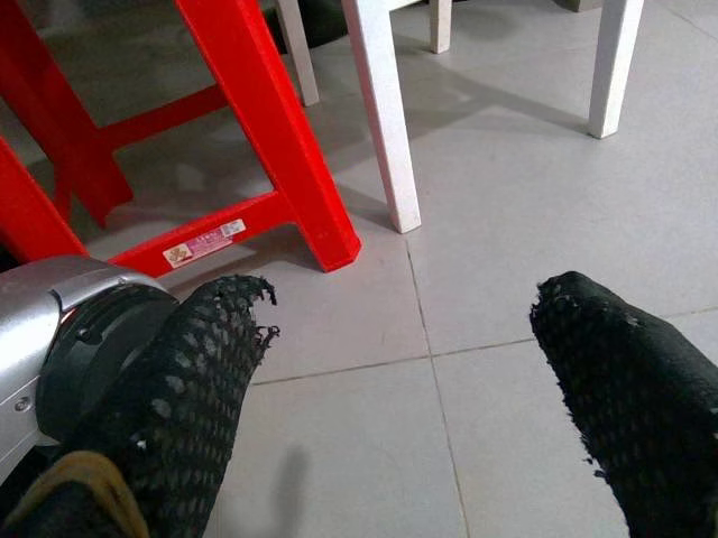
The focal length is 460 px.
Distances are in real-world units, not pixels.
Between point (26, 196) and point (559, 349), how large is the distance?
47.2 cm

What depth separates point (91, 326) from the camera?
20.3 cm

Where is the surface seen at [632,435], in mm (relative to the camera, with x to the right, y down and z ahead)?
(42, 26, 68)

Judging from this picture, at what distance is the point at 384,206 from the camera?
67.2 centimetres

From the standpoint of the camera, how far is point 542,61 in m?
0.83

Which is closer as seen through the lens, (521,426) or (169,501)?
(169,501)

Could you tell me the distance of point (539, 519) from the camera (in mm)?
373

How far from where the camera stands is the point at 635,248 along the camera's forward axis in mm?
528

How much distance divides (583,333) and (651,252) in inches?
21.00

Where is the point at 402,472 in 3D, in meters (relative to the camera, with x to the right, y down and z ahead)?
(0.046, 0.196, 0.423)

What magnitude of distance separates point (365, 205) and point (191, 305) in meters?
0.61

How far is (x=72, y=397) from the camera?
196mm

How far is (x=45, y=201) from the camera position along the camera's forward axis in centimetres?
42.6

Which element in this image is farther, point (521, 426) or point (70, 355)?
point (521, 426)

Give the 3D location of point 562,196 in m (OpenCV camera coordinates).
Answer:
(0.281, -0.087, 0.608)

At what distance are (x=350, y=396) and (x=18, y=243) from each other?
1.171 feet

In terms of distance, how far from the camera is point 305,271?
2.043 feet

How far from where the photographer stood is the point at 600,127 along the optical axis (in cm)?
66.1

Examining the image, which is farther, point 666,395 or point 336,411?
point 336,411

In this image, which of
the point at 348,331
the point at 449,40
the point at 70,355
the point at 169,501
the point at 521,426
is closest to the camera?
the point at 169,501

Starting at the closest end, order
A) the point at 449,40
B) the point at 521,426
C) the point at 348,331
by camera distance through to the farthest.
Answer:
the point at 521,426, the point at 348,331, the point at 449,40

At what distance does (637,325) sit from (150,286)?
0.23 metres

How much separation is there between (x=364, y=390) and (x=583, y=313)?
427 mm
